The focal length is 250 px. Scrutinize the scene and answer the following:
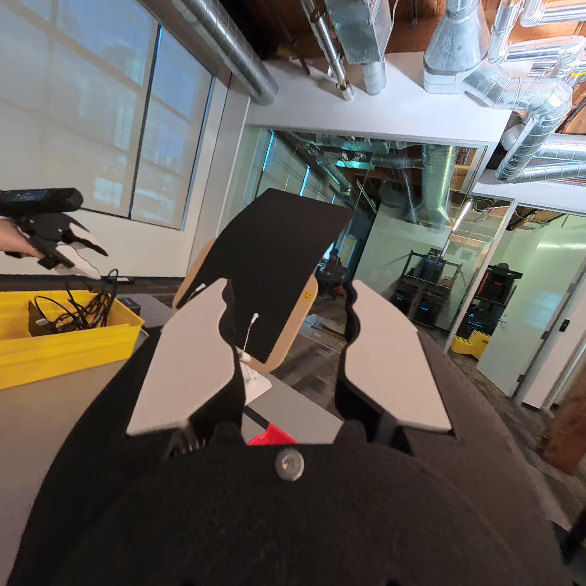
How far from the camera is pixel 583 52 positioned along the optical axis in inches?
66.78

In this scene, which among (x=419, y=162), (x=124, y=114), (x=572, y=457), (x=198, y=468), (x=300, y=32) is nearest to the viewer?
(x=198, y=468)

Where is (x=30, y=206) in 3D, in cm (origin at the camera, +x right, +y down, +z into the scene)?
(-42.2, -13.9, 39.6)

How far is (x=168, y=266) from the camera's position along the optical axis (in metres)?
3.535

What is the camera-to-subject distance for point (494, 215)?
3525 millimetres

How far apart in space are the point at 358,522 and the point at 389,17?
3.060 meters

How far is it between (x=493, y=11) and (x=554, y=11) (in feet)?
2.086

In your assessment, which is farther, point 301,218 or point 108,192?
point 108,192

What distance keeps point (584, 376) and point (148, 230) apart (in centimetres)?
458.0

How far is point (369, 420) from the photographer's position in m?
0.067

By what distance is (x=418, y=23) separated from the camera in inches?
93.89

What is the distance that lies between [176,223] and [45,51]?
5.950 feet

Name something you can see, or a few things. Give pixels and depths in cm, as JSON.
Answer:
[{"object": "stand", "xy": [269, 279], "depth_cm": 55.7}]

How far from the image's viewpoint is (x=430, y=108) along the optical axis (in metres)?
2.349

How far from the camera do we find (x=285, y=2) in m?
2.633

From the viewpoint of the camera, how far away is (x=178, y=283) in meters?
3.619

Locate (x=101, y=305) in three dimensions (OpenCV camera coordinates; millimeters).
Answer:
(-499, 31, 641)

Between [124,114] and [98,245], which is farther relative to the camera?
[124,114]
